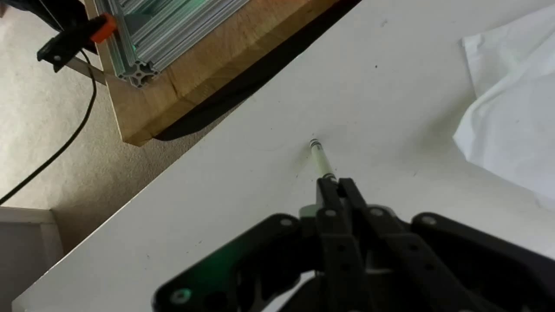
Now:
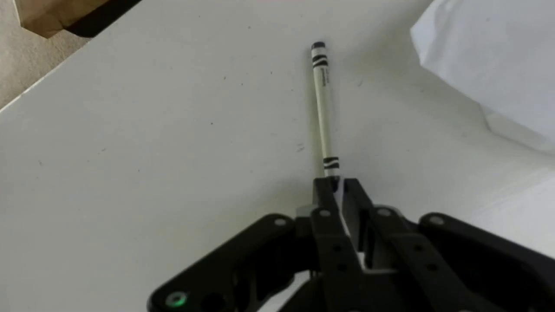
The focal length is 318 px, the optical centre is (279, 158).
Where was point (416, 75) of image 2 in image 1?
[462, 163]
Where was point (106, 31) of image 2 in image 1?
[196, 145]
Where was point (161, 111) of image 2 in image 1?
[245, 207]
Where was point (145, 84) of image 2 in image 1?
[230, 185]
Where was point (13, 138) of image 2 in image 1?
[124, 236]
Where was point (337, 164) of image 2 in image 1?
hidden
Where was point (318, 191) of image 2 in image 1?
on the gripper
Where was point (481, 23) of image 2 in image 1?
[512, 124]
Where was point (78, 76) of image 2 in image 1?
[175, 182]
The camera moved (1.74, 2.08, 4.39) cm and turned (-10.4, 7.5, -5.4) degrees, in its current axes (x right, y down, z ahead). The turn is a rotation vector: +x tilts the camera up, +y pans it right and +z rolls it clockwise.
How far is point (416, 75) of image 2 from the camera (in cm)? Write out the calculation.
In image 1: (462, 163)
Lens distortion: small
Without the rotation = (462, 163) rotated by (10.4, -7.5, 5.4) degrees = (413, 121)
Parallax in y = 121 - 75 = 46 px
Pixels from centre = 121 - 158 = -37 px
Depth = (focal length × move down - pixels from centre × move ahead) / parallax = (318 × 2.08 - (-37) × 4.39) / 46 = (661.44 - (-162.43)) / 46 = 823.87 / 46 = 17.9 cm
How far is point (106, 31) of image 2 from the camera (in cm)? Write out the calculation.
In image 1: (196, 145)
Lens distortion: small
Without the rotation = (196, 145) rotated by (10.4, -7.5, 5.4) degrees = (151, 74)
Parallax in x = 151 - 106 = 45 px
Pixels from centre = 151 - 279 = -128 px
Depth = (focal length × move right - pixels from centre × move ahead) / parallax = (318 × 1.74 - (-128) × 4.39) / 45 = (553.32 - (-561.92)) / 45 = 1115.24 / 45 = 24.8 cm
